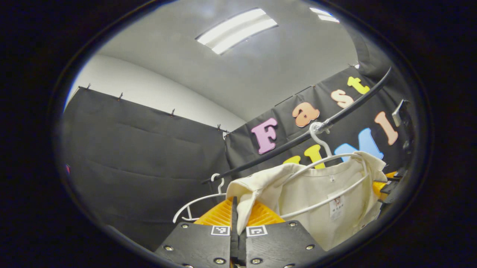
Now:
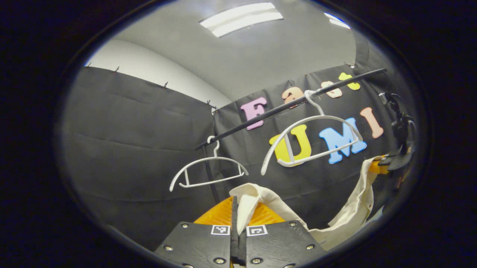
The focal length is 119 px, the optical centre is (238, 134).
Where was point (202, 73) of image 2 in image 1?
[211, 95]
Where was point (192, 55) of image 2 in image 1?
[198, 78]
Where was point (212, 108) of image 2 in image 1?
[223, 132]
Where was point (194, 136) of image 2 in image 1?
[206, 164]
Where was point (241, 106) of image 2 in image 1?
[252, 129]
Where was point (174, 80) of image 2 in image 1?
[182, 105]
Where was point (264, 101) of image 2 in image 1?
[275, 122]
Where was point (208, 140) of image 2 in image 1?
[212, 178]
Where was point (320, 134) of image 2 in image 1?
[335, 152]
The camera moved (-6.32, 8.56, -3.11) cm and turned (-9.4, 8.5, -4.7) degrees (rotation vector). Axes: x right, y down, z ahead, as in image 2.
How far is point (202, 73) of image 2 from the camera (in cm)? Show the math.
Same point in image 1: (211, 95)
Lens distortion: too large to triangulate
Depth by eye ≈ 217.6 cm
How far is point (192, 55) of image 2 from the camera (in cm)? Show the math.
Same point in image 1: (198, 78)
Lens distortion: too large to triangulate
Depth by eye ≈ 165.9 cm
